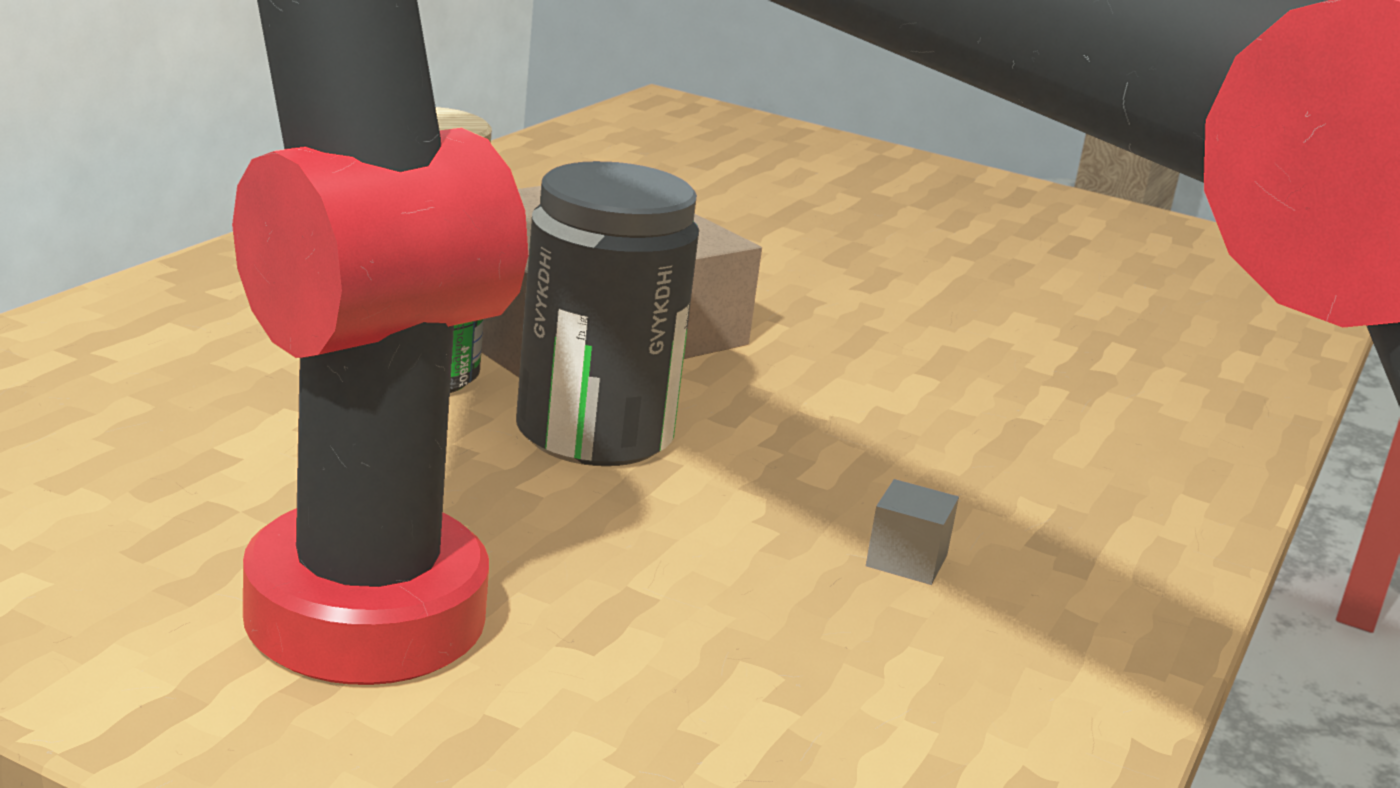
Camera-to-jar at column 606, row 312 range, in inches? Number only.
32.6
Camera-to-spot at column 73, row 368 range, in inches? Number only.
35.5
Camera-to-spot at column 601, row 557 range, in inches? Number only.
30.9
